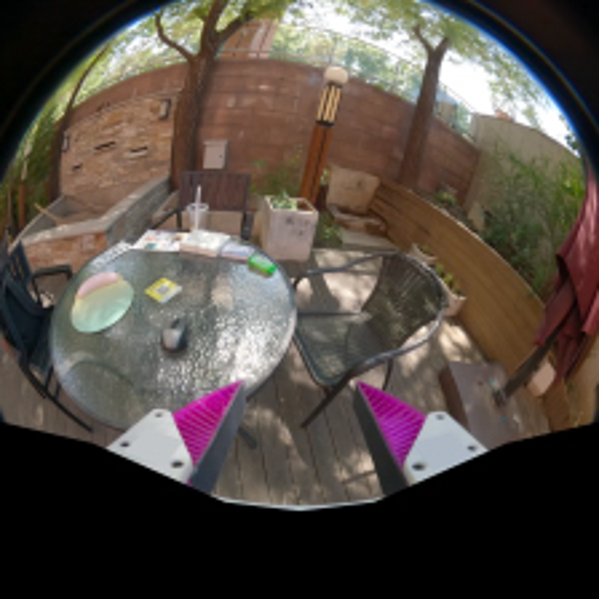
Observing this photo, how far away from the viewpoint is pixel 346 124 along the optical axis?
2.86m

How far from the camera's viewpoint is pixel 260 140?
287.5 cm

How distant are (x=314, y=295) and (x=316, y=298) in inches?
1.44

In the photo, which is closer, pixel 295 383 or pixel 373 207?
pixel 295 383

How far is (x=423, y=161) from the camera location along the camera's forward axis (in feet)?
11.10

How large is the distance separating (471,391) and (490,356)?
0.80 m

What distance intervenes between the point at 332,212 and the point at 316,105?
1.80m

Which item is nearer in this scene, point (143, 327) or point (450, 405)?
point (143, 327)

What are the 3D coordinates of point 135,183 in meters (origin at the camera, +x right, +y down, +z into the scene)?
(-2.528, -1.772, 2.557)

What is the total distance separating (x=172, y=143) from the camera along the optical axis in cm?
235.4

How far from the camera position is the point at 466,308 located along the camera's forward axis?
198.6cm

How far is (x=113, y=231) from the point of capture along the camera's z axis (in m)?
1.49

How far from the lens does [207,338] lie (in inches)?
19.53

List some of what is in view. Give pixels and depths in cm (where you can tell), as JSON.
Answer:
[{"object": "round glass table", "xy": [236, 343]}, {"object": "yellow card", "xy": [164, 290], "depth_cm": 57.8}, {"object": "metal chair", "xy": [375, 300], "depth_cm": 115.2}, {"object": "mouse", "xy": [175, 338], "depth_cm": 44.1}, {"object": "plate", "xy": [102, 303], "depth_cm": 47.4}]

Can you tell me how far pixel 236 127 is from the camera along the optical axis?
2648mm

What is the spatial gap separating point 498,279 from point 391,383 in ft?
4.81

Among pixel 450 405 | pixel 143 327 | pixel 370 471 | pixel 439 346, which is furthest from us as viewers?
pixel 439 346

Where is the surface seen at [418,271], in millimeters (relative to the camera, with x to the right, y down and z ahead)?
(537, -124, 961)
